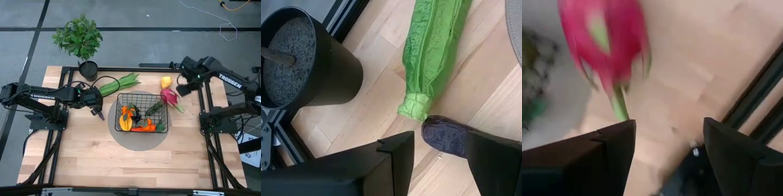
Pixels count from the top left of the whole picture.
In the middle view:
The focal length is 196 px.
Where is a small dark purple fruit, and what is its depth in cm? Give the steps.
Position in the image: (444, 137)
Endpoints: (441, 151), (453, 120)
Span in pixels = √((453 − 441)² + (151 − 120)²) = 33 px
Physical span ≈ 3.7 cm
Depth = focal length × physical span / span in pixels = 196 × 3.7 / 33 = 22.0 cm
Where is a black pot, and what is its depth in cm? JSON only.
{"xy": [298, 65], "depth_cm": 20.6}
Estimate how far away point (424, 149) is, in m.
0.248
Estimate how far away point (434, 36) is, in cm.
20.9
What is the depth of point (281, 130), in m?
0.344
